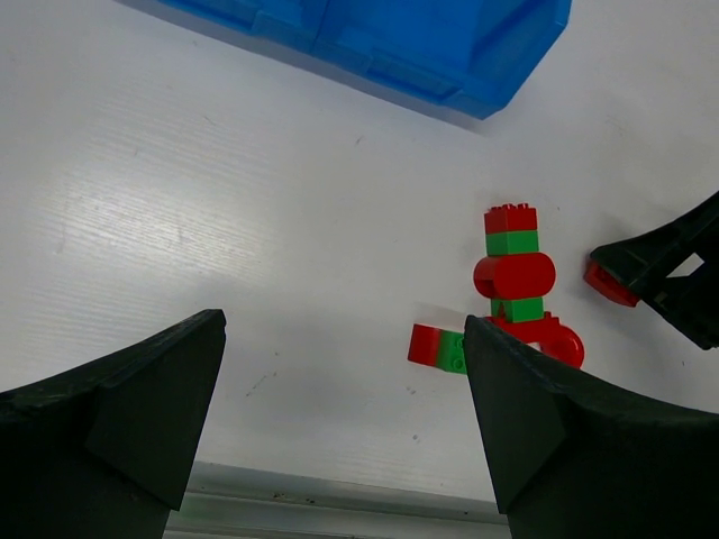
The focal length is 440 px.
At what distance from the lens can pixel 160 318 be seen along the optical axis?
1.030ft

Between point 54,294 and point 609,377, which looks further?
point 609,377

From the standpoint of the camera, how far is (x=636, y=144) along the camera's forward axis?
0.452 metres

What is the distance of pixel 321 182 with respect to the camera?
350mm

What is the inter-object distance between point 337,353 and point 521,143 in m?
0.256

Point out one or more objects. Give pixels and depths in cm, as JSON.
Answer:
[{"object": "red-green brick", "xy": [438, 347], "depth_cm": 35.4}]

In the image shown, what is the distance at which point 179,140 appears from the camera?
0.318 metres

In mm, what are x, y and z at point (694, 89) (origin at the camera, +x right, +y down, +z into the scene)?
(369, -203, 480)

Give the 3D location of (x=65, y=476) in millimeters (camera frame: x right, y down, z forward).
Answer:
(-47, 33, 70)

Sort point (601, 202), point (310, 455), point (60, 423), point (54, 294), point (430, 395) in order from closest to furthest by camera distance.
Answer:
point (60, 423) < point (54, 294) < point (310, 455) < point (430, 395) < point (601, 202)

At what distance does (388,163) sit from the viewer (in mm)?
368

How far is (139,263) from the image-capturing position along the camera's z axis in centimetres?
31.0

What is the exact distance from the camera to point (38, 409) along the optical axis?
6.6 centimetres

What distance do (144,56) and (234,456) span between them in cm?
29.8

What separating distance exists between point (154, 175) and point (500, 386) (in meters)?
0.290

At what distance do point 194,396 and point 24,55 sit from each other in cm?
30.0

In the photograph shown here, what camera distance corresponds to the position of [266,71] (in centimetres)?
33.8

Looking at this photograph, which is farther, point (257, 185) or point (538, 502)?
point (257, 185)
